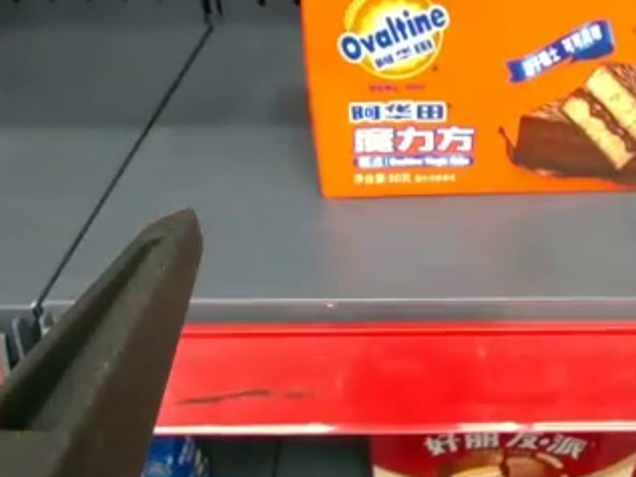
camera range to the spot at (438, 379): 24.1 centimetres.
camera range to the spot at (125, 381): 9.3 centimetres.
camera range to the spot at (81, 29): 49.9 centimetres.
camera range to the spot at (225, 157): 32.9 centimetres.
camera range to the spot at (420, 115): 26.6 centimetres.
